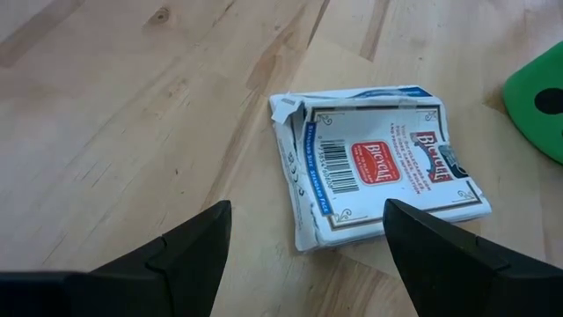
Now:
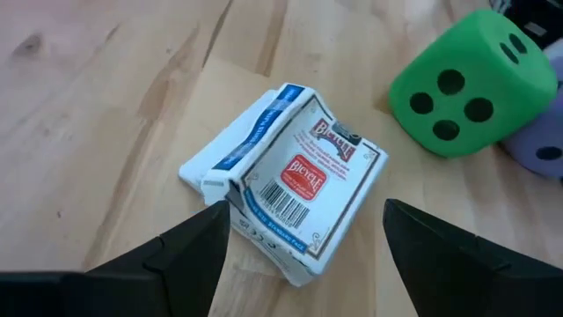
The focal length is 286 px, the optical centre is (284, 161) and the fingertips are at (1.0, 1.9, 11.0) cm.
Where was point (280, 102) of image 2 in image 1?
[397, 91]
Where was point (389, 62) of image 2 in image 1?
[503, 55]
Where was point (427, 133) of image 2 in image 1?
[553, 137]
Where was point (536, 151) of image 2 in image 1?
out of view
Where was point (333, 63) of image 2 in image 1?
[441, 52]
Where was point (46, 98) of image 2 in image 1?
[170, 64]
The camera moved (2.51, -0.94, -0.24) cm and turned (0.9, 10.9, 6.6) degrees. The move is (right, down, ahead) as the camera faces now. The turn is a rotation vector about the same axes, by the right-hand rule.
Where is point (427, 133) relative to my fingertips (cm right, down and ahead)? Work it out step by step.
Same point in image 1: (553, 137)
Lens distortion: small
With the camera's turn undone = (553, 137) rotated by (-0.9, -10.9, -6.6) degrees = (461, 121)
Disparity in x = 461 − 427 = 34 px
Pixels from centre = 461 − 284 = 177 px
Depth = (focal length × move right − pixels from centre × move ahead) / disparity = (286 × 2.51 − 177 × (-0.24)) / 34 = (717.86 − (-42.48)) / 34 = 760.34 / 34 = 22.4 cm
Right of the camera ≈ 11.4 cm
Down from the camera ≈ -2.2 cm
From the fingertips = (right, down, depth) − fingertips = (11.4, -2.2, 22.4) − (1.0, 1.9, 11.0) = (10.4, -4.1, 11.4) cm
Would the fingertips close on that exact spot? no
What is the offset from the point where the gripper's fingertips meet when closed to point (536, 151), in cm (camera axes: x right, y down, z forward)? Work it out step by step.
Same point in image 1: out of view, so can't triangulate
Depth ≈ 25.5 cm
Right of the camera ≈ 22.8 cm
Down from the camera ≈ -0.9 cm
From the fingertips = (right, down, depth) − fingertips = (22.8, -0.9, 25.5) − (1.0, 1.9, 11.0) = (21.8, -2.8, 14.5) cm
Would the fingertips close on that exact spot? no
